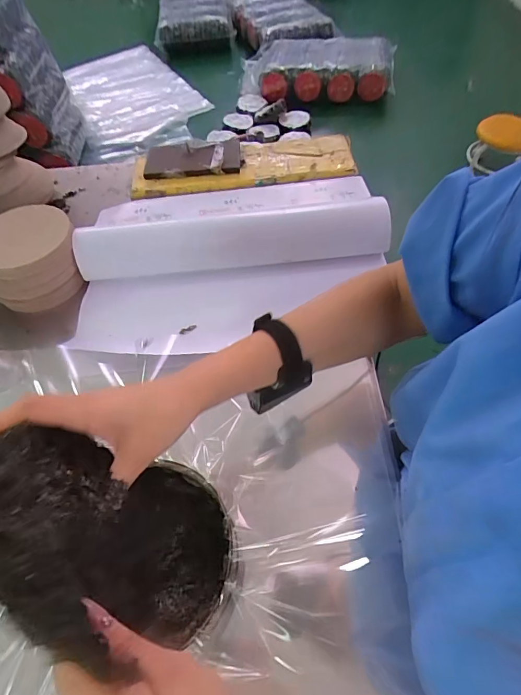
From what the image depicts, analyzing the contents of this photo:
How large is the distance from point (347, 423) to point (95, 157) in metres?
2.157

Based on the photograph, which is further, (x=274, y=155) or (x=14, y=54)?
(x=14, y=54)

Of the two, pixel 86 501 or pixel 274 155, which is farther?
pixel 274 155

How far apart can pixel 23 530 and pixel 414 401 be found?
295 mm

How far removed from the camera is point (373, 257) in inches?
25.41

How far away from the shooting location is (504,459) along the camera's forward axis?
22.1 centimetres

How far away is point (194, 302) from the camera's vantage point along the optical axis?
2.059ft

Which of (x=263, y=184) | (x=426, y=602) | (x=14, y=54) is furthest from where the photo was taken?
(x=14, y=54)

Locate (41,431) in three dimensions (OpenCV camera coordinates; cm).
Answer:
(-16.2, 6.2, 30.0)

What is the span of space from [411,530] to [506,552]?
3.38 inches

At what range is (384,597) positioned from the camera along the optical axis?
1.515 ft

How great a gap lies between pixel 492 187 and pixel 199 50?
8.739ft

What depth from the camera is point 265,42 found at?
79.99 inches

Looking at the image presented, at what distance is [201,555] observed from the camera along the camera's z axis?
404mm

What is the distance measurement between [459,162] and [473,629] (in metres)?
2.233

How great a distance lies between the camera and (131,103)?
238.4 cm

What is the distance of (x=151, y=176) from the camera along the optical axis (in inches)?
30.11

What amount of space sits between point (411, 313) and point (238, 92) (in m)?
2.122

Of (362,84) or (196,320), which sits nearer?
(196,320)

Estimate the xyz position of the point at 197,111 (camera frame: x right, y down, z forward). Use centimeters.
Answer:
(-34.0, -127.3, 219.4)

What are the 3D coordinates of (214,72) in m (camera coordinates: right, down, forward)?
(-0.249, -1.499, 2.215)

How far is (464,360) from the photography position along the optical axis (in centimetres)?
25.8

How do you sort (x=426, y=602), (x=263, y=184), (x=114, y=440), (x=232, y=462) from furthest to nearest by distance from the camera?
1. (x=263, y=184)
2. (x=232, y=462)
3. (x=114, y=440)
4. (x=426, y=602)
